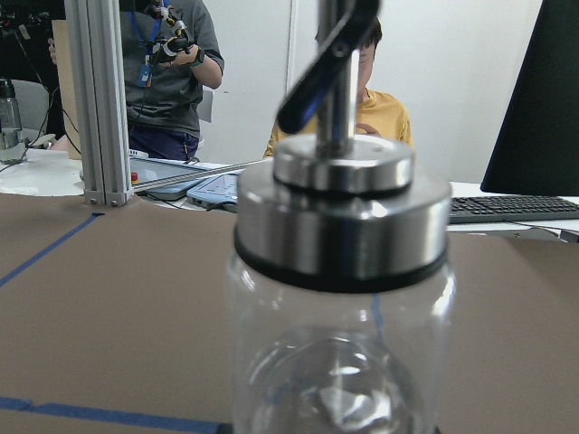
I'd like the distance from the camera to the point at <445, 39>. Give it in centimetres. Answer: 225.3 cm.
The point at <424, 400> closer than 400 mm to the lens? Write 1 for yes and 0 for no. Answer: 1
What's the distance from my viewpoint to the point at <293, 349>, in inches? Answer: 6.6 in.
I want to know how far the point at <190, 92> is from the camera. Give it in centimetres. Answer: 163.5 cm.
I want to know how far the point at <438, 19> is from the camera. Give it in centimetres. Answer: 222.0 cm.
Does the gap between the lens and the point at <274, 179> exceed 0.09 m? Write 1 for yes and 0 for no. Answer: 1
